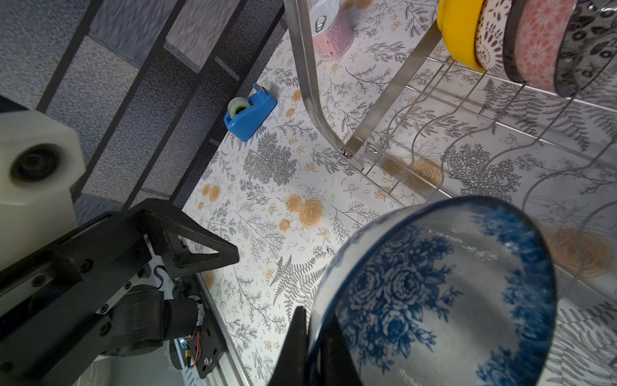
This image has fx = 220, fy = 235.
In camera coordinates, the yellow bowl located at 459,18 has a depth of 7.8 inches.
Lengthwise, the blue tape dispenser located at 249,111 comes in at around 4.5 inches.
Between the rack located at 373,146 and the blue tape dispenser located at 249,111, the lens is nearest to the rack.
